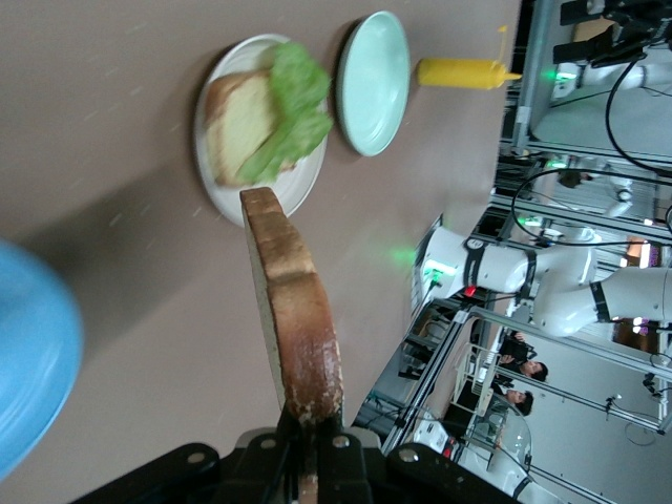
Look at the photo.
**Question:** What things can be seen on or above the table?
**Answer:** There are two slices of bread, a lettuce leaf, a white plate, a mint-green dish, a yellow squeeze bottle, a blue dish and a white robot arm.

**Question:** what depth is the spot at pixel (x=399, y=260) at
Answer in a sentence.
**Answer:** Along the camera's viewing axis, the spot at pixel (x=399, y=260) is 96.1 centimeters out.

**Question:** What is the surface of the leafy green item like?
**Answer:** Ruffled and wrinkled

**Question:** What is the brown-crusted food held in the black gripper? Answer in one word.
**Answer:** Bread

